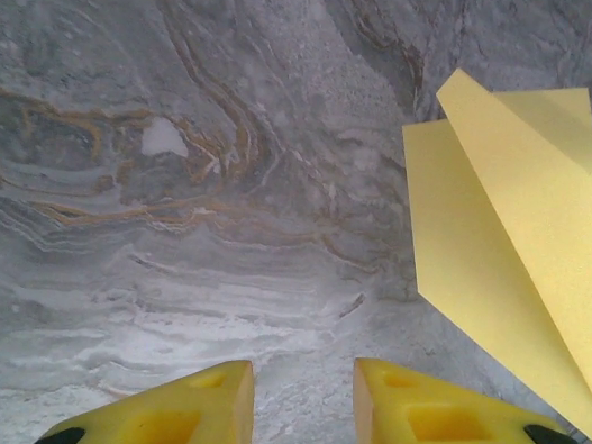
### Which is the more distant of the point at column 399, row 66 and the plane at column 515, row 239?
point at column 399, row 66

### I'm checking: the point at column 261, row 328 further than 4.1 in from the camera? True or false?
True.

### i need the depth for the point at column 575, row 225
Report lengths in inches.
8.3

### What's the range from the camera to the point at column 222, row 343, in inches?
8.5

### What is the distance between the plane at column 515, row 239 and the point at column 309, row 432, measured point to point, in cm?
15.2

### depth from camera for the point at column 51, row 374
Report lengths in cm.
16.9

